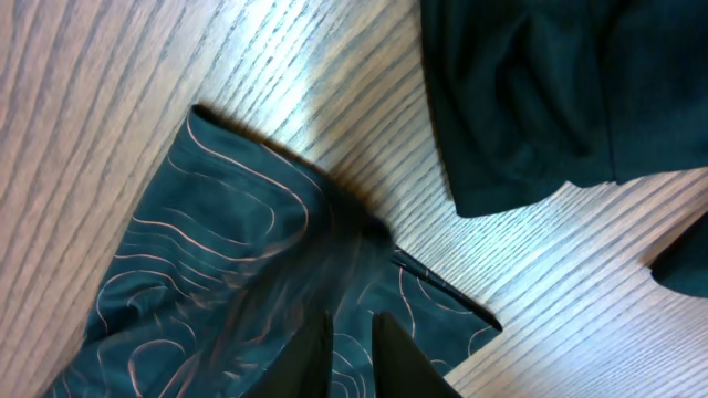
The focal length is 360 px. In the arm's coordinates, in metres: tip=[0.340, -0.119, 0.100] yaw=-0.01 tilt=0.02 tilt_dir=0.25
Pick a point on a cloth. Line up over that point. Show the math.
Cloth: at (257, 250)
Going straight down, the gripper lands at: (348, 181)
Gap right in the picture ≈ -0.051 m
Gap up in the picture ≈ -0.040 m
Picture right, in the arm's axes = (cos(yaw), sin(yaw)) = (cos(-0.01), sin(-0.01)) = (1.000, -0.010)
Picture up, in the arm's axes = (-sin(yaw), cos(yaw)) = (0.010, 1.000)
Move = gap right * picture right + gap up * picture up = -0.051 * (1.000, -0.010) + (-0.040) * (0.010, 1.000) = (-0.051, -0.039) m
Target = tip + move = (0.340, -0.119) + (-0.051, -0.039) = (0.289, -0.158) m
Distance to move = sqrt((-0.051)^2 + (-0.039)^2) = 0.064 m
Lined up before moving (within 0.02 m)? 0.064 >= 0.02, so no
